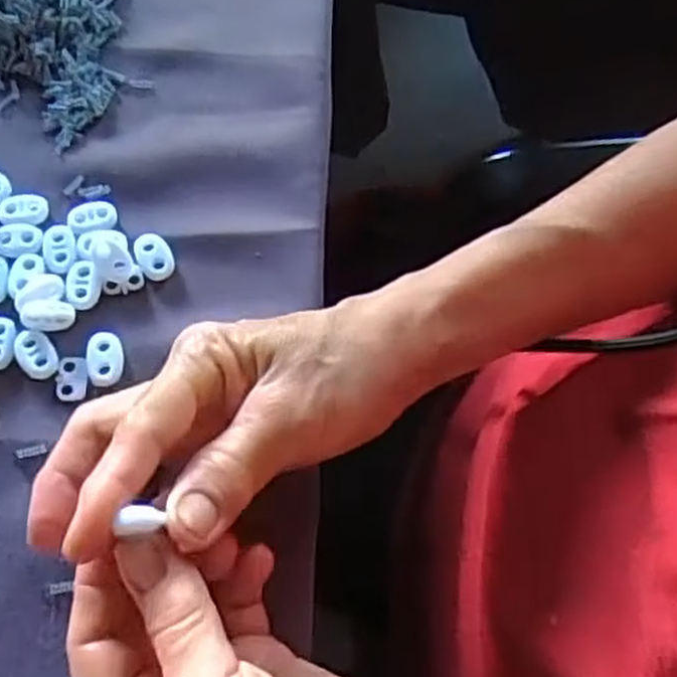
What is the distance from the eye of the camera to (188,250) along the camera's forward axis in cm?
35.9

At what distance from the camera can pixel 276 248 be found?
1.198ft

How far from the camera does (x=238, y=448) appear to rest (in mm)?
260

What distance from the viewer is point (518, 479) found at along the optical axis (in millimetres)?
350

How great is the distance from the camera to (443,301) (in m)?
0.30

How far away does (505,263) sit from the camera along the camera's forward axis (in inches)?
12.35

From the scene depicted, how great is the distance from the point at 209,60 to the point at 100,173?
0.09m

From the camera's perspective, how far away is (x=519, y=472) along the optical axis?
1.151ft

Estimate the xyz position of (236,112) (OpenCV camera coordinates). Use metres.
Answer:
(-0.051, -0.114, 0.395)

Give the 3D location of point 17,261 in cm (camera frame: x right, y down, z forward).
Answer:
(-14.2, -3.4, 34.3)

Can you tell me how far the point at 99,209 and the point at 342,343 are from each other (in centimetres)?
14.7

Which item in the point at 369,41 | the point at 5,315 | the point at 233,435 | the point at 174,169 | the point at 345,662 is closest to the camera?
the point at 233,435

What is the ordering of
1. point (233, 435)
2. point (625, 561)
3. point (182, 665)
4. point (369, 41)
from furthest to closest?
point (369, 41)
point (625, 561)
point (233, 435)
point (182, 665)

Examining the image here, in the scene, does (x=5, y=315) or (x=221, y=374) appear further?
(x=5, y=315)

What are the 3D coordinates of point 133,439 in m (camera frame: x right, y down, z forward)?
(-0.064, 0.031, 0.252)

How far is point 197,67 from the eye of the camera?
0.40m

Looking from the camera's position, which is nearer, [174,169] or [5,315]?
[5,315]

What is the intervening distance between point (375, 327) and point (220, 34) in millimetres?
212

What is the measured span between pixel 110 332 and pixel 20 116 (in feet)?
0.42

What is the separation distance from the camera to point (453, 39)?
3.552 ft

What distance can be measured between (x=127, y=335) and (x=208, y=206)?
0.237 feet

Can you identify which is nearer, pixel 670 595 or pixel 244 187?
pixel 670 595

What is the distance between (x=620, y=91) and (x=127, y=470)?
699mm
